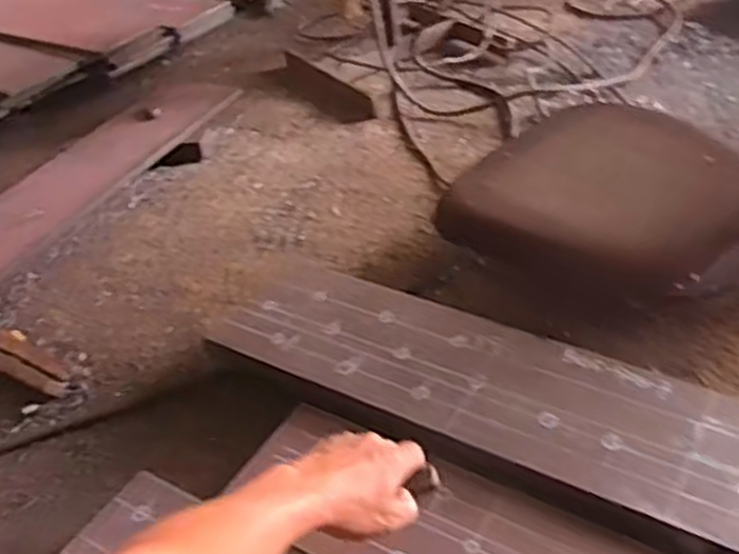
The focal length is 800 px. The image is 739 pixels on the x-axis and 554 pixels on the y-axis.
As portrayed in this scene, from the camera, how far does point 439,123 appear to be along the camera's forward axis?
5.725 ft

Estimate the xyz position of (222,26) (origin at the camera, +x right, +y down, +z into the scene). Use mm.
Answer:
(-434, -742, 2362)

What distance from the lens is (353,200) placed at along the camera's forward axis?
1.518 meters

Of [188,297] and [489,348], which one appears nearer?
[489,348]

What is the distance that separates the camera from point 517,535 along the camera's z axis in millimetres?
839

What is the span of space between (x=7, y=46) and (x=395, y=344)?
5.388 feet

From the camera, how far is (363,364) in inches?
39.88

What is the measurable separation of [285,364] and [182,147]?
0.815m

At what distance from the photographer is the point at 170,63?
2.182 m

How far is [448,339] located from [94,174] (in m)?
0.945

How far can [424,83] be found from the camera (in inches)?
74.47

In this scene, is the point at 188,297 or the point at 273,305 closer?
the point at 273,305

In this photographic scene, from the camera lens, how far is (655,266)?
1.012 m

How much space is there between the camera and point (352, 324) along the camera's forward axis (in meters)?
1.075

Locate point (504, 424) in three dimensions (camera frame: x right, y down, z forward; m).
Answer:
(0.158, 0.173, 0.927)

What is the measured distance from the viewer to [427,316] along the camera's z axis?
110.4 centimetres

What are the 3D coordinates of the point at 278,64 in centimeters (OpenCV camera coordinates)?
(-25.0, -58.7, 220.2)

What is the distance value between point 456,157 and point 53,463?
37.71 inches

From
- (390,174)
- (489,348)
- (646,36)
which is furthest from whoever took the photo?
(646,36)

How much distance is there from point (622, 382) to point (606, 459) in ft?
0.362

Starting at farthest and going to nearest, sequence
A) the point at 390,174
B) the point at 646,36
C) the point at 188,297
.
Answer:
the point at 646,36 > the point at 390,174 > the point at 188,297

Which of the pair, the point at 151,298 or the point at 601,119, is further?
the point at 151,298

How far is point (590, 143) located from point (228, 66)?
4.409 ft
